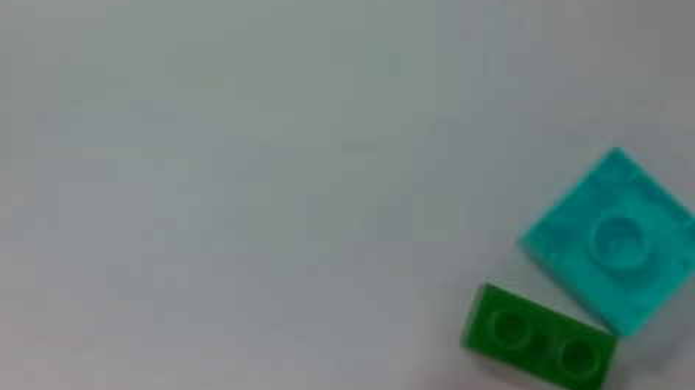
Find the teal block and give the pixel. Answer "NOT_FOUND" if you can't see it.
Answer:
x=610, y=239
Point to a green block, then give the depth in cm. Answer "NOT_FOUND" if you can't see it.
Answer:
x=536, y=343, 21.0 centimeters
